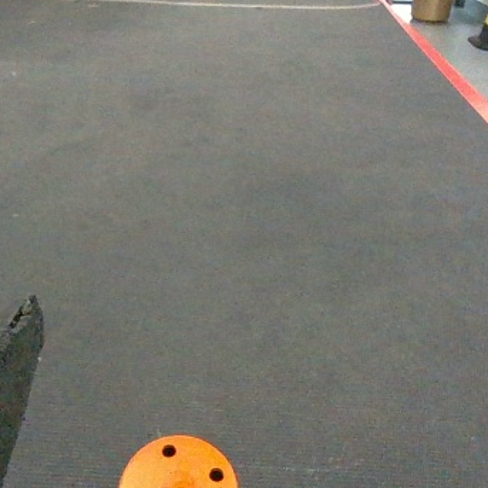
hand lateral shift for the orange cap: left by 19 mm
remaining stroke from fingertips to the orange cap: 61 mm
